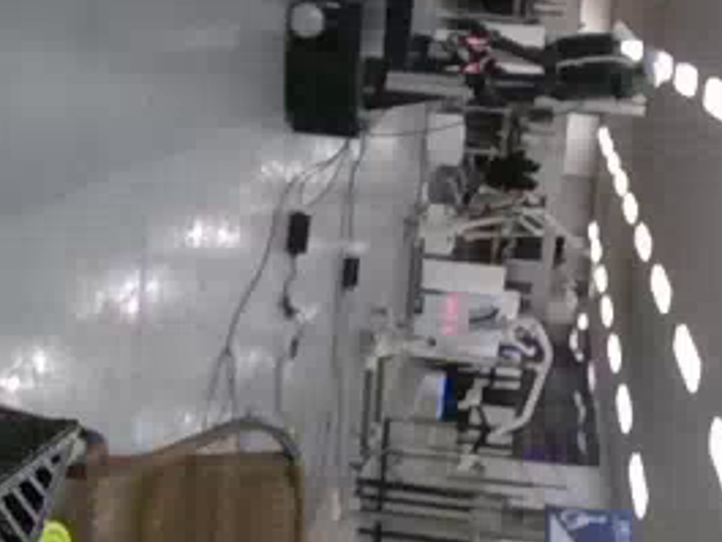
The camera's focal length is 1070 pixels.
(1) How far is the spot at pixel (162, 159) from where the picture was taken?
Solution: 126.0 inches
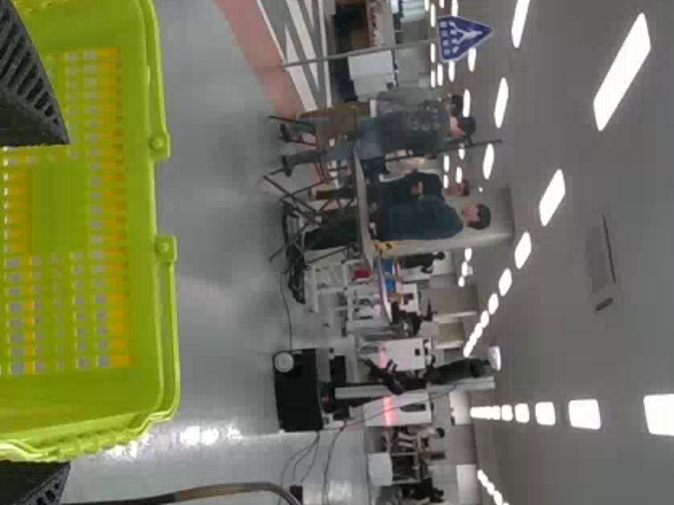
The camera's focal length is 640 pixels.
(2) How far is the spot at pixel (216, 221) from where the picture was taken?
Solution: 143.1 inches
